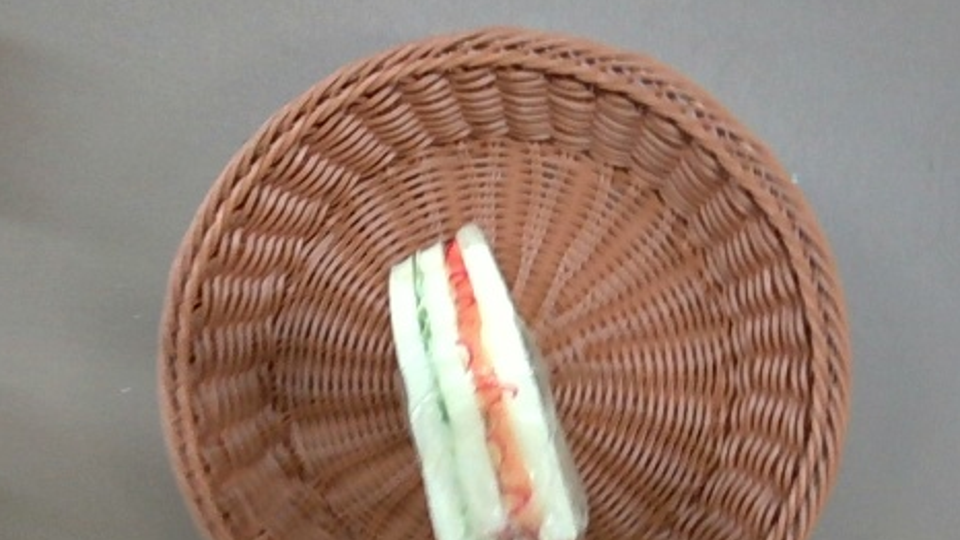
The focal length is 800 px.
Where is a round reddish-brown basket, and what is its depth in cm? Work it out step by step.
Location: (664, 256)
Endpoints: (161, 368), (847, 368)
Span in pixels = 847 - 161 = 686 px
True span ≈ 28.9 cm
Distance from the camera = focal length · true span / span in pixels = 800 · 28.9 / 686 = 33.7 cm
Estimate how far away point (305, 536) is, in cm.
38.4
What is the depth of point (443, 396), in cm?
30.4
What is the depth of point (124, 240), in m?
0.40
